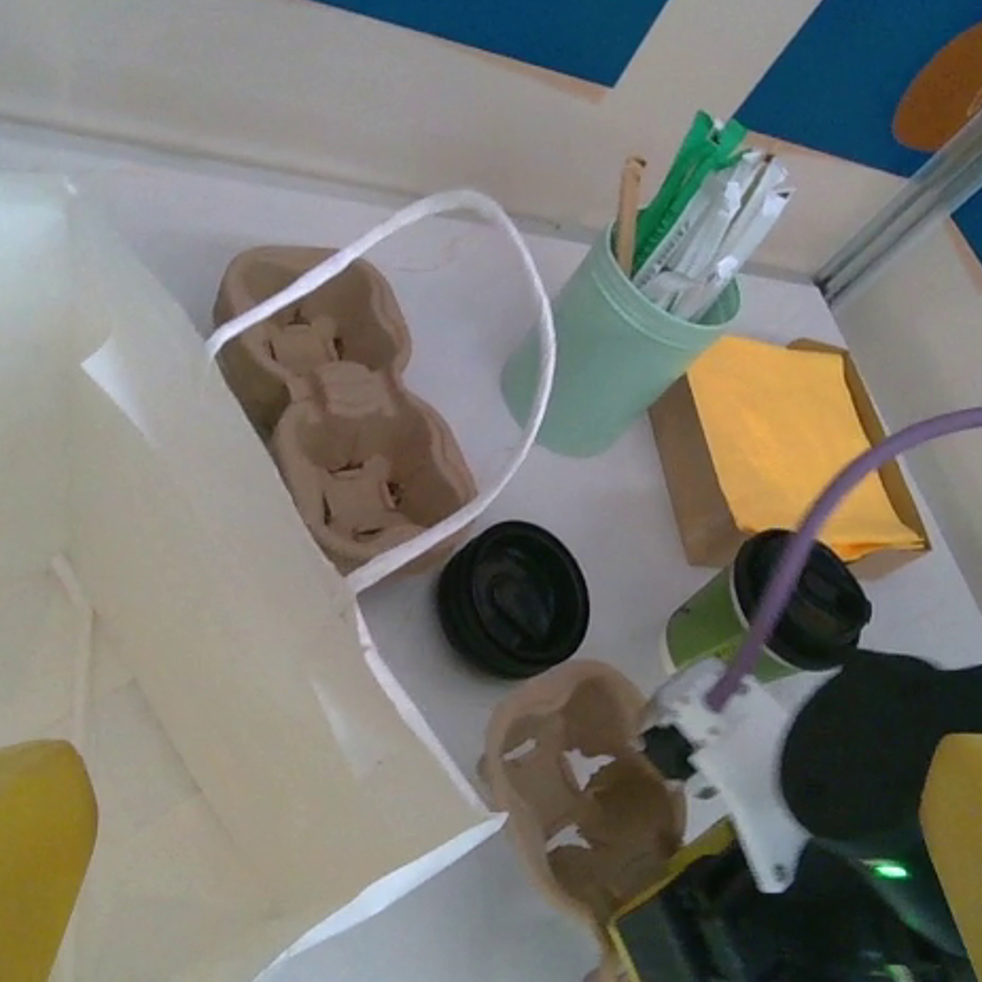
Turn this photo 90° to the right: does the loose lid end up below or above the coffee? Above
Would sliding the coffee a little rightward in the image bring it nearer to the loose lid? No
In photo terms, if a rope tied to the bag located at (3, 497) is pulled rightwards, does the bag located at (3, 497) move away from the centre or toward the centre? Toward the centre
